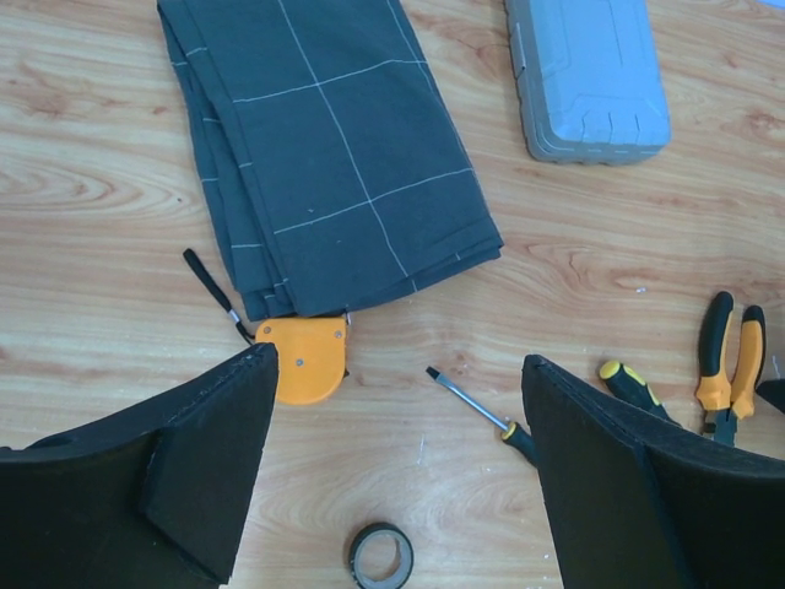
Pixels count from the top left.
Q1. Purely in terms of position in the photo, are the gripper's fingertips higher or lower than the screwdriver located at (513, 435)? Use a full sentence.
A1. The gripper's fingertips are higher in the photo.

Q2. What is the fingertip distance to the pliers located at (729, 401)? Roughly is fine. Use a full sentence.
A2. From the end effector fingertips to the pliers located at (729, 401) it is 37 centimetres.

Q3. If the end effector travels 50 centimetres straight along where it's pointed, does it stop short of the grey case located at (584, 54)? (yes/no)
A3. no

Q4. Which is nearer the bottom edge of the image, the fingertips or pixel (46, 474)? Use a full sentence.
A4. Pixel (46, 474) is closer to the bottom edge than the fingertips.

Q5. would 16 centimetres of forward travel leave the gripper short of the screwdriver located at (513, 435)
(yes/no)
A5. no

